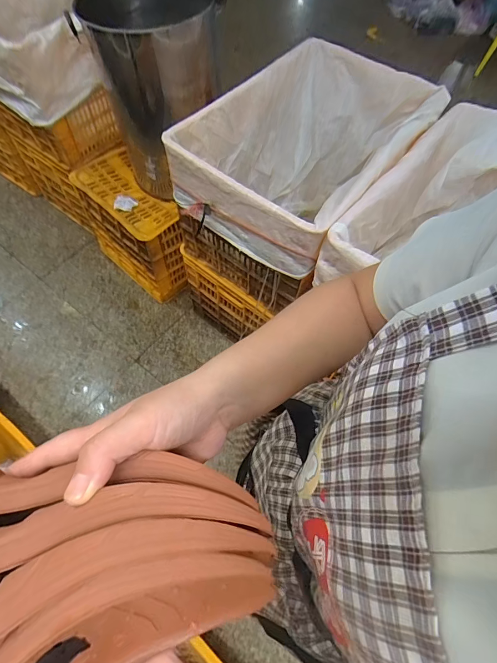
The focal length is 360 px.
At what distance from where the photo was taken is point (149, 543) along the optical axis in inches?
6.95

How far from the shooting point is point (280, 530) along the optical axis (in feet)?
1.171

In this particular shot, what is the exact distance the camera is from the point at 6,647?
156mm

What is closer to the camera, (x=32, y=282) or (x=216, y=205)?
(x=216, y=205)

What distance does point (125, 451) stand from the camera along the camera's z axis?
0.202 metres

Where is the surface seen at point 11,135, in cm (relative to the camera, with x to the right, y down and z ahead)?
(-104.4, -86.3, 157.8)

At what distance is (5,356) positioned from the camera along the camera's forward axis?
147.3 cm

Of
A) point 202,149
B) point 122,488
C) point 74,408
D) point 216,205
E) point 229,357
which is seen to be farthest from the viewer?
point 74,408

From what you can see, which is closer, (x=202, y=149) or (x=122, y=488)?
(x=122, y=488)

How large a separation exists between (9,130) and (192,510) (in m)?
1.944

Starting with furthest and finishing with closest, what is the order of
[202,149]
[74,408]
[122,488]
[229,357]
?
[74,408]
[202,149]
[229,357]
[122,488]

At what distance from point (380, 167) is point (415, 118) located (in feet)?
0.743

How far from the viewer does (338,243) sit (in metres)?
0.723

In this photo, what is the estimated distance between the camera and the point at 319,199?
1284mm

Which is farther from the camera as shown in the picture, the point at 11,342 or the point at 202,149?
the point at 11,342

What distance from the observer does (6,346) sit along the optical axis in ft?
4.905

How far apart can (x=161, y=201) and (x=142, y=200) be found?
0.073 metres

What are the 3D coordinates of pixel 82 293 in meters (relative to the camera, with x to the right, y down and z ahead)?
(-0.754, -0.173, 1.633)

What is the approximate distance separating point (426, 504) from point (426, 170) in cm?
99.5

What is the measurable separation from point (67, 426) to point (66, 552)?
1339 millimetres

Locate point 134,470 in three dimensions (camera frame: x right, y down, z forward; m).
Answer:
(-0.066, 0.081, 0.209)

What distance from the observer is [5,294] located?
163.2 centimetres

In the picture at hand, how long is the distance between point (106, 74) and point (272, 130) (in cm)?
53.1
